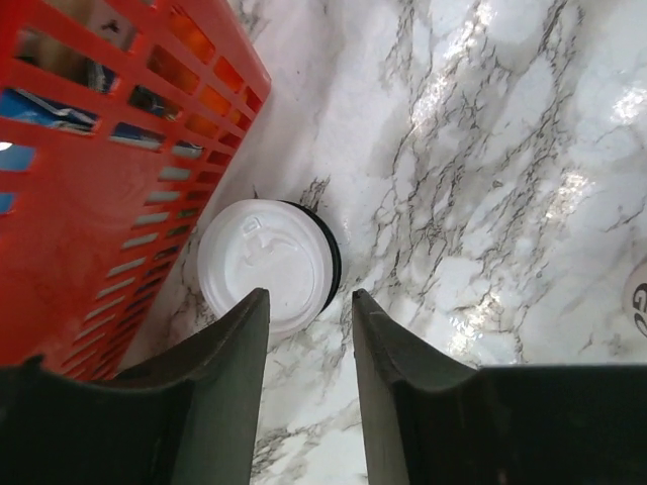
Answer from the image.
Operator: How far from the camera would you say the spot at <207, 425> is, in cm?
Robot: approximately 7 cm
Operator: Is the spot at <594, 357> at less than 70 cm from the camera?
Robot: yep
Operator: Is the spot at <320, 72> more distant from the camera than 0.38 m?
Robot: nope
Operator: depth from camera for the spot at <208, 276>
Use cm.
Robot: approximately 27 cm
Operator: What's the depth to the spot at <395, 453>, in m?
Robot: approximately 0.06 m
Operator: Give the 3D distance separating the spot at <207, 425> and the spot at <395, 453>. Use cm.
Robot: approximately 3 cm
